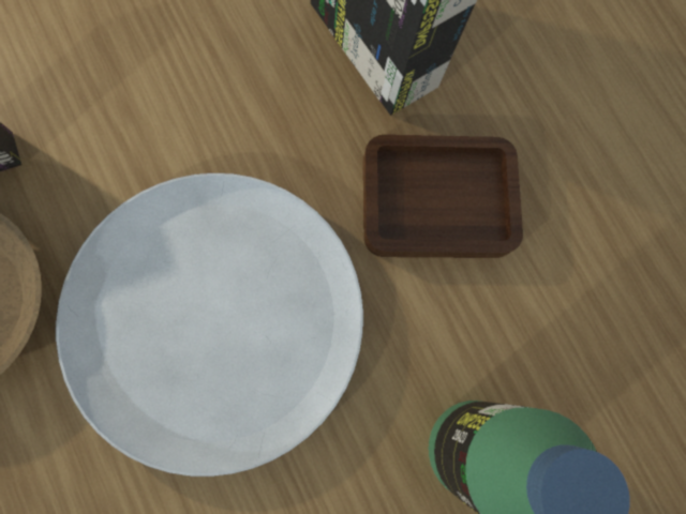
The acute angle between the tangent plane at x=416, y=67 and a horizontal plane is 90 degrees.
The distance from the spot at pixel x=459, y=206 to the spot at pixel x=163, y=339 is 18.4 cm.
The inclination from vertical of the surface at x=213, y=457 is 63 degrees.
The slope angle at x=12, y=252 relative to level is 44 degrees.
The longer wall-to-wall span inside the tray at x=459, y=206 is 7.6 cm.
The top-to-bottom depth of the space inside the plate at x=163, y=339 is 1.0 cm.
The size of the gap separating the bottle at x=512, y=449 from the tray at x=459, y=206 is 8.1 cm.
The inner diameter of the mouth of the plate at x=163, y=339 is 15.9 cm.
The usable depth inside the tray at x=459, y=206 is 0.8 cm.
